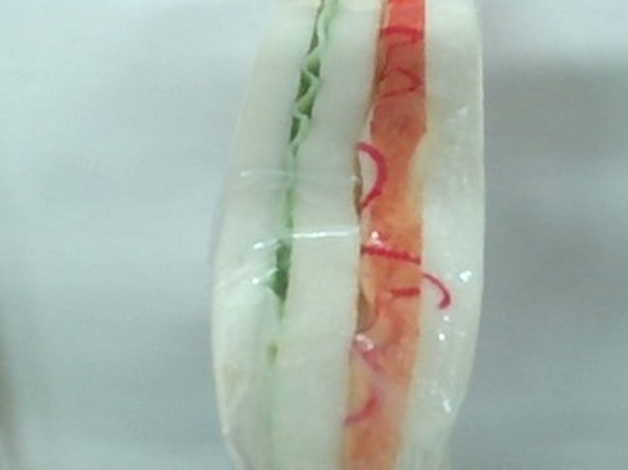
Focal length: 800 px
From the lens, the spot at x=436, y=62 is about 164 mm away.
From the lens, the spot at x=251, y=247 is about 145 mm away.
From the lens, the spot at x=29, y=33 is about 250 mm away.
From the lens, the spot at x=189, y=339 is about 283 mm away.
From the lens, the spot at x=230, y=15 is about 242 mm away.
